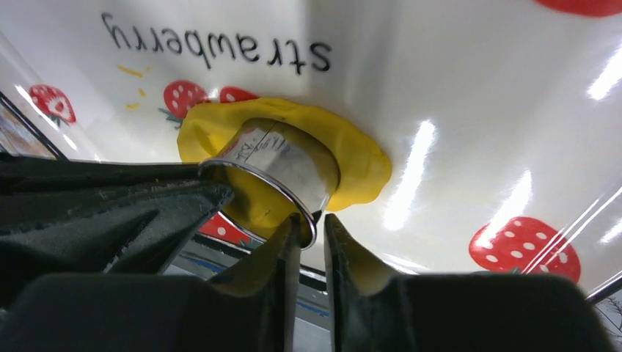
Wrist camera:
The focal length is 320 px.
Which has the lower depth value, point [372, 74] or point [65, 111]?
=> point [372, 74]
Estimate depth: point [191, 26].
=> ~12.7cm
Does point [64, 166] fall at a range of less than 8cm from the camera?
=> no
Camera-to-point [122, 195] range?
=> ~12.4cm
